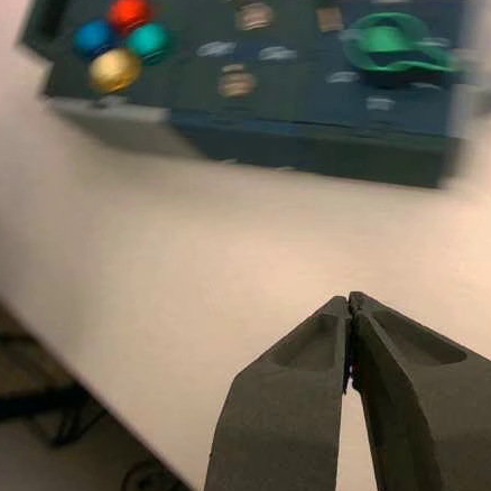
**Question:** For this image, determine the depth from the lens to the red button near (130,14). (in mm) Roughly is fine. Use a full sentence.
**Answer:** The red button near (130,14) is at a depth of 352 mm.

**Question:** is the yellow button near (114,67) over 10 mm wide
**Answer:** Yes

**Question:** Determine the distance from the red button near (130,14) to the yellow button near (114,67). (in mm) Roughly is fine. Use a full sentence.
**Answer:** The actual distance between the red button near (130,14) and the yellow button near (114,67) is close to 45 mm.

